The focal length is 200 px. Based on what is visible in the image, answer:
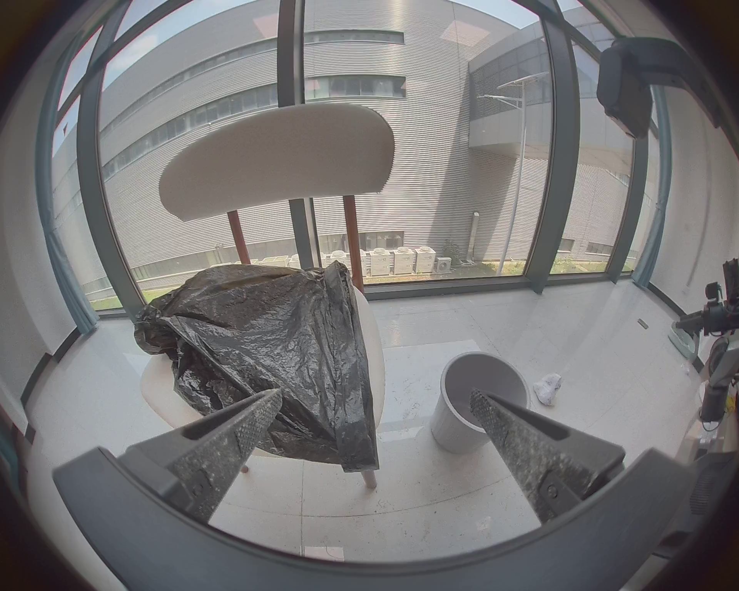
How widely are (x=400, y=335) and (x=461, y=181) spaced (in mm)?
865

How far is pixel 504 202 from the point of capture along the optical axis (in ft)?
3.239

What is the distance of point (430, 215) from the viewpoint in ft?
3.295

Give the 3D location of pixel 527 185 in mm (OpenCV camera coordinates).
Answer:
(979, -684, 934)

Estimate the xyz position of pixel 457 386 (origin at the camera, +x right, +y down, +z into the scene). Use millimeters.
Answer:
(264, 267, 533)

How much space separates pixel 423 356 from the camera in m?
0.799

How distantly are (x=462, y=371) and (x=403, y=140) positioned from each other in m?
1.000

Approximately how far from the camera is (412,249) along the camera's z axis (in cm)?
109.3

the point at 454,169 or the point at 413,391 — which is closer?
the point at 413,391

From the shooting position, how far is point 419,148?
82.5 cm

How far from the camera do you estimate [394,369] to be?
0.746 m

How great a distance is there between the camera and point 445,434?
0.430m

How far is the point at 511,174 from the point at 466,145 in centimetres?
34.1

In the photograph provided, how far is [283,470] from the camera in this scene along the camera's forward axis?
16.95 inches

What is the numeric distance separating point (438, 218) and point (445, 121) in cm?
51.5

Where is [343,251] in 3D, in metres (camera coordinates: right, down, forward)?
(-0.130, -0.241, 1.053)

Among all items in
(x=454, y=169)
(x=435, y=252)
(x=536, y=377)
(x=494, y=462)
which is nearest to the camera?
(x=494, y=462)

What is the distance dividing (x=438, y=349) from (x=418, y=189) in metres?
0.784

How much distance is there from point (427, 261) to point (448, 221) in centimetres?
25.8

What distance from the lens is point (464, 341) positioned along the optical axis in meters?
0.859

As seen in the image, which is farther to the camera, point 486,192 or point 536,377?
point 486,192

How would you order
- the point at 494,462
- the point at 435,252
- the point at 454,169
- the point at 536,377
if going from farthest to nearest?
the point at 435,252 → the point at 454,169 → the point at 536,377 → the point at 494,462
